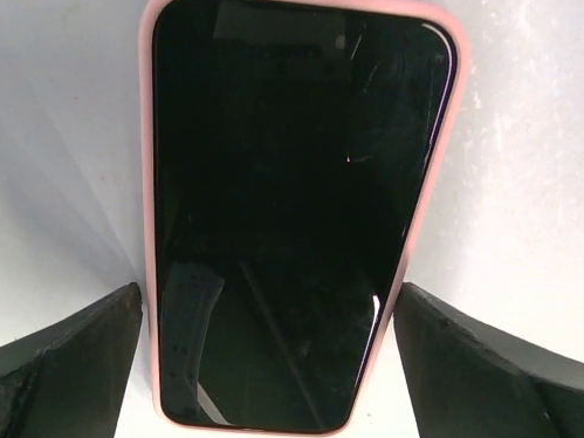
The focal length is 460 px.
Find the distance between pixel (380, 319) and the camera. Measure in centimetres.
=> Maybe 14.6 centimeters.
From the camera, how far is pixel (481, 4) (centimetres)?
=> 11.1 centimeters, roughly.
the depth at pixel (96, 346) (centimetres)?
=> Estimated at 11.0 centimeters.
